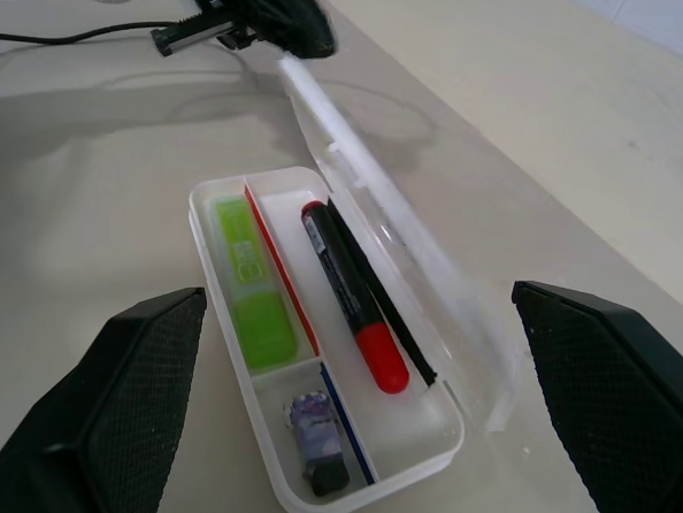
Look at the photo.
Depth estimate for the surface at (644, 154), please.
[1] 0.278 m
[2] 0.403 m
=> 2
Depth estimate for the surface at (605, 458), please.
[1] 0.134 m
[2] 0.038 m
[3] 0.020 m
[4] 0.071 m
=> 4
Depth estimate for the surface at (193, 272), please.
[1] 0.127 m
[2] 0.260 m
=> 2
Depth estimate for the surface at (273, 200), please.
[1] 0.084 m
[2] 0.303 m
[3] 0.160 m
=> 2
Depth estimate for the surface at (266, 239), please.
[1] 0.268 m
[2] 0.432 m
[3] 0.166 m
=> 1
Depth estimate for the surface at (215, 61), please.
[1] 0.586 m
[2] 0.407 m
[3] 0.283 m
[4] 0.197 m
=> 2
